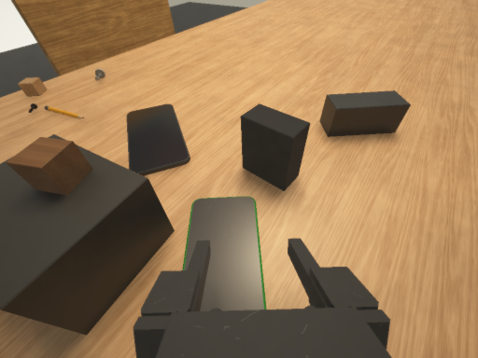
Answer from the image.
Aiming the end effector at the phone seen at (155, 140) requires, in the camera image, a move up.
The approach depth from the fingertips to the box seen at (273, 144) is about 8 cm.
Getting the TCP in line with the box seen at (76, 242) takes 10 cm to the left and 1 cm up.
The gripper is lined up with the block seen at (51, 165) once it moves 13 cm to the left and 6 cm up.
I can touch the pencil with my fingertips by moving 30 cm to the left, 12 cm up and 26 cm forward.
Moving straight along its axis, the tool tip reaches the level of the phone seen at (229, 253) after 4 cm.
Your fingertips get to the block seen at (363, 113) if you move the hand 16 cm to the right, 11 cm up and 15 cm forward.
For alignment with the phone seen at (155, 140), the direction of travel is left.
